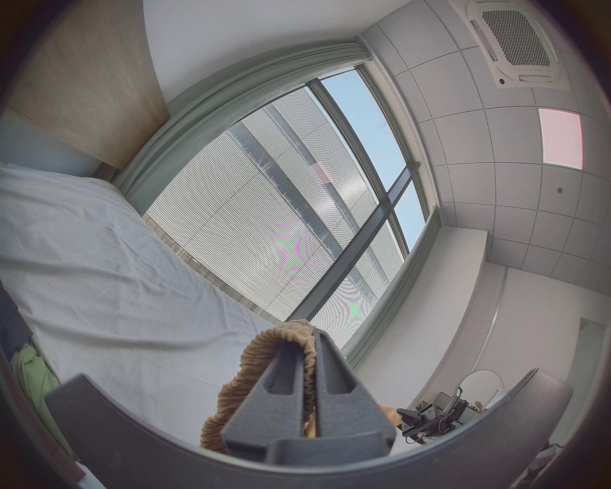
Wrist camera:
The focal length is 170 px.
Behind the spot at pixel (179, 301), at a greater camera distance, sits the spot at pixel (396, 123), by 1.17 m.
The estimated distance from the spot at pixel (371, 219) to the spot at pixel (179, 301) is 1.72 m.
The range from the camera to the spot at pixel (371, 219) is 1.67 m.
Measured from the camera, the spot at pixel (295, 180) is 1.20 m away.
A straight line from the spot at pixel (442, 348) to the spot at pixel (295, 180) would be 2.21 m long.
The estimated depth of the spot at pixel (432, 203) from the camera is 2.12 m.
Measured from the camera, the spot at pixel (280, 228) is 1.20 m away.
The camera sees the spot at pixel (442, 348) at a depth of 1.24 m.
